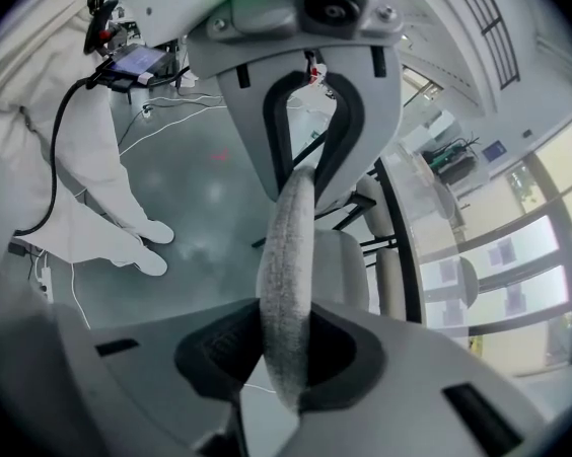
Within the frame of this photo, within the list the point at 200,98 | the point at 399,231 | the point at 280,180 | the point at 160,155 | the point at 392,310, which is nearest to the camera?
the point at 280,180

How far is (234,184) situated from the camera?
3.273 feet

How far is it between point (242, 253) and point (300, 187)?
32.69 inches

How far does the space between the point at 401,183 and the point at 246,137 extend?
0.445m

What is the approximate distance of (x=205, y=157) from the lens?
3.180 ft

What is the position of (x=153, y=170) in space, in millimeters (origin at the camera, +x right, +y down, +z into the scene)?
(-876, -371, 782)

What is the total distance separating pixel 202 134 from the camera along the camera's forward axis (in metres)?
1.023

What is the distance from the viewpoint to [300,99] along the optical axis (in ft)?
6.450

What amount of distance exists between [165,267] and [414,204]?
1.057m

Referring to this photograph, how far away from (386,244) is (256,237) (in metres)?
0.798

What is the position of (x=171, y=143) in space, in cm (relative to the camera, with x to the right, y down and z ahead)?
(-85.7, -62.8, 89.0)

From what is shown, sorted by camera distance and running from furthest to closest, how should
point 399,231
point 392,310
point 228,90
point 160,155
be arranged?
point 160,155 → point 392,310 → point 399,231 → point 228,90

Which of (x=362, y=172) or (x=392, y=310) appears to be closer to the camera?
(x=362, y=172)

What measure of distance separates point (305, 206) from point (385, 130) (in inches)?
2.47

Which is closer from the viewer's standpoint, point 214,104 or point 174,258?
point 174,258

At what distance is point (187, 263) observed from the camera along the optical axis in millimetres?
722

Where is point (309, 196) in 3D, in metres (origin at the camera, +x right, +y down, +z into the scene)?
(0.016, -0.021, 0.098)

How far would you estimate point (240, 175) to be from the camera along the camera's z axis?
1041 mm

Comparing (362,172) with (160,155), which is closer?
(362,172)

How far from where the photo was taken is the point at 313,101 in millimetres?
2127

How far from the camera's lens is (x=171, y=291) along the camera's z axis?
2.104ft

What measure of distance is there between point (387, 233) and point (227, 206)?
954 millimetres

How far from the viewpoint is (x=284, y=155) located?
0.286ft
